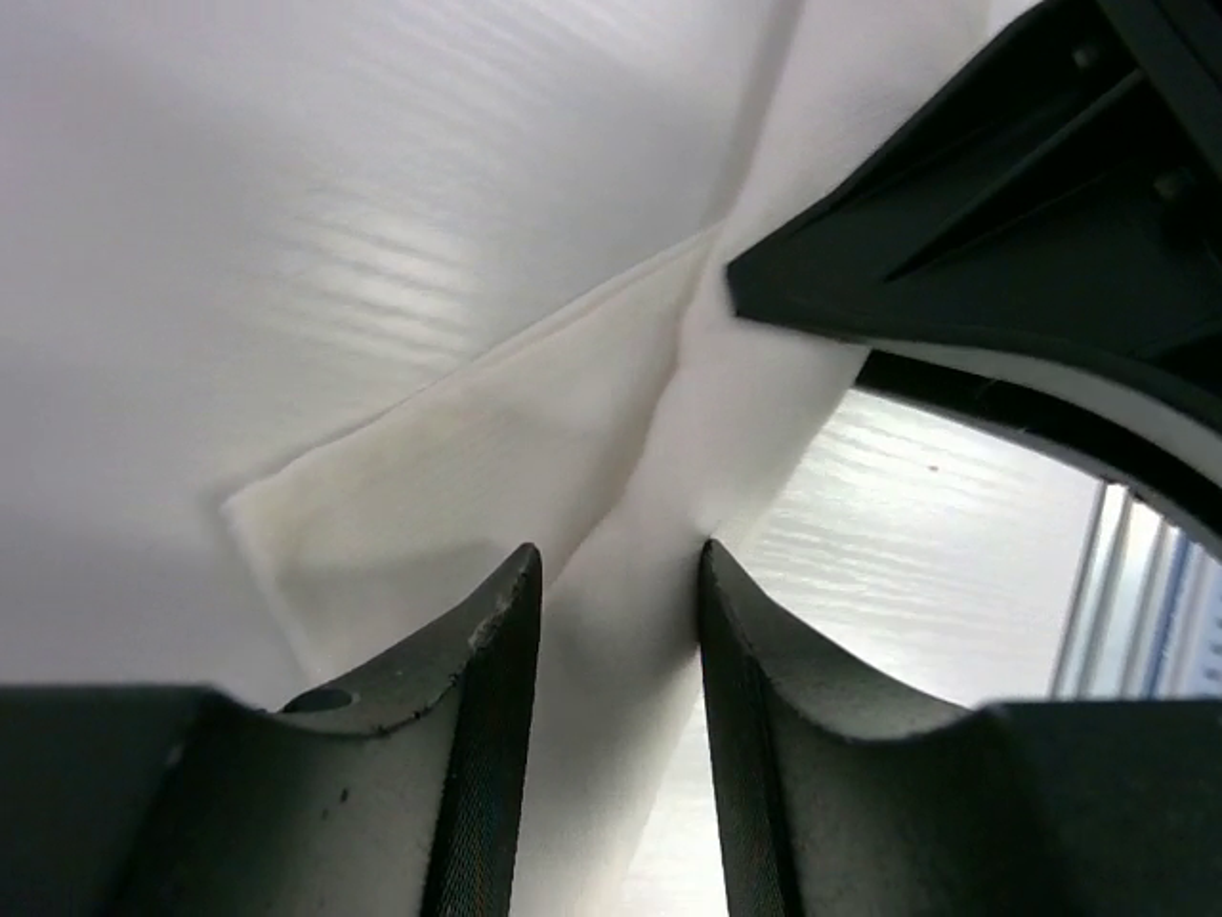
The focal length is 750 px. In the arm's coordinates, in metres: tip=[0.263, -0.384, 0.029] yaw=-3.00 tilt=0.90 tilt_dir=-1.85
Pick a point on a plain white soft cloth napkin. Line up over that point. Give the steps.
Plain white soft cloth napkin: at (634, 428)
Going straight down, the gripper lands at: (573, 539)
Offset right in the image ≈ 0.016 m
Offset up in the image ≈ 0.024 m
Image right, in the arm's axes = (cos(yaw), sin(yaw)) = (cos(-3.00), sin(-3.00)) = (-0.990, -0.141)
Image up, in the arm's axes = (-sin(yaw), cos(yaw)) = (0.141, -0.990)
Move = offset right × image right + offset up × image up = 0.016 × (-0.990, -0.141) + 0.024 × (0.141, -0.990) = (-0.012, -0.026) m
Goal = tip + move = (0.263, -0.384) + (-0.012, -0.026) = (0.251, -0.410) m
Distance to move = √((-0.012)² + (-0.026)²) = 0.029 m
Lined up to begin with (within 0.02 m)? 0.029 ≥ 0.02, so no
